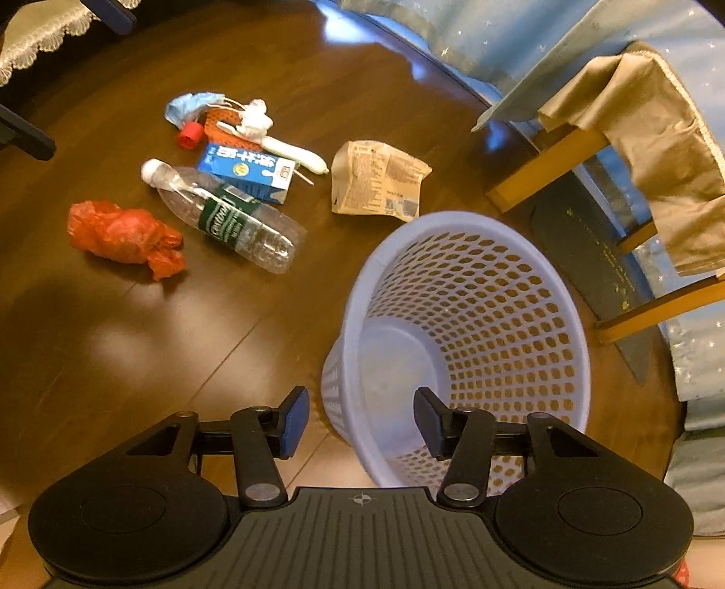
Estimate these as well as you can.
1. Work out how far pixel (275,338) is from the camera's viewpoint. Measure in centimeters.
37.3cm
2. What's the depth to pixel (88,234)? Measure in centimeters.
27.4cm
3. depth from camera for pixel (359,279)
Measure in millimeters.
185mm
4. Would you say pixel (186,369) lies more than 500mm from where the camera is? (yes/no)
No
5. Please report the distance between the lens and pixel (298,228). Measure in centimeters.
36.0cm
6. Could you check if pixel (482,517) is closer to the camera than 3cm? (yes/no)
No
